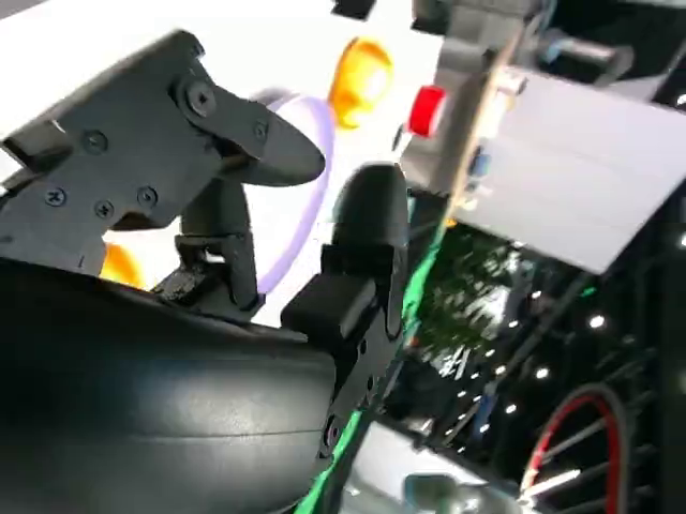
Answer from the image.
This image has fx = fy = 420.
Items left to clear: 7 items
Q1. Which would the camera see as farther away: the spot at pixel [521, 362] or the spot at pixel [217, 27]?
A1. The spot at pixel [521, 362] sits farther back.

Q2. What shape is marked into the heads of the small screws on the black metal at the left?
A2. Cross

Q3. Of the two, the spot at pixel [441, 322] and the spot at pixel [637, 141], which one is farther back?
A3. It would be the spot at pixel [441, 322].

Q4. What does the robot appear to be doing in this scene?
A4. Handling items on a tabletop

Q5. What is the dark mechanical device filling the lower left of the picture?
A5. Gripper

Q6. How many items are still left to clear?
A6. There are 7 items left to clear.

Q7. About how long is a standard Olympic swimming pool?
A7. 50 metres

Q8. Give me the range from the camera to the purple plate near [280, 217]. Round it.
A8. About 0.4m.

